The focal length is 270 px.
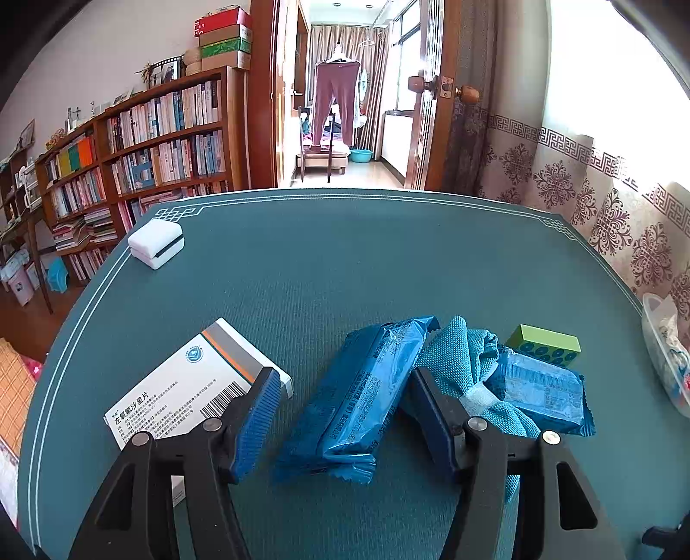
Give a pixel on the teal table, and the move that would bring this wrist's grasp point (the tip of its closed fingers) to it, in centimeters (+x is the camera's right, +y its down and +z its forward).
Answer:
(345, 267), offset (-0.1, -6.5, 9.9)

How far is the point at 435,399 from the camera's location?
0.290 feet

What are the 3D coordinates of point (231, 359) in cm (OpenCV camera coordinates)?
(-6.3, 3.1, 13.2)

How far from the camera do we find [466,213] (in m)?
0.339

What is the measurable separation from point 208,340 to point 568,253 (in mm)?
467

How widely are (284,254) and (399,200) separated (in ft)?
0.643

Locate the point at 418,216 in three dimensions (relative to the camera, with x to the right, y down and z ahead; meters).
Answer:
(0.089, -0.109, 0.314)

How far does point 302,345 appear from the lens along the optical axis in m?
0.170

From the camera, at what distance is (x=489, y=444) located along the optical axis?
6.3 cm

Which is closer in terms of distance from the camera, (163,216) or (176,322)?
(176,322)

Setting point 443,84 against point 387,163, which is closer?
point 443,84

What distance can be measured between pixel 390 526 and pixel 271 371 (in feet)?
0.316

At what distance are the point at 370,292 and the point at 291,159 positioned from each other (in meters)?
3.034

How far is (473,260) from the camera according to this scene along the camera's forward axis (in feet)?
0.834

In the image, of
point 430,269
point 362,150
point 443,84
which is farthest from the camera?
point 362,150

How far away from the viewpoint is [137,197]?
1023 millimetres

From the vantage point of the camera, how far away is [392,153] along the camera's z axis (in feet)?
11.097

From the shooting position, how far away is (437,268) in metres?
0.239
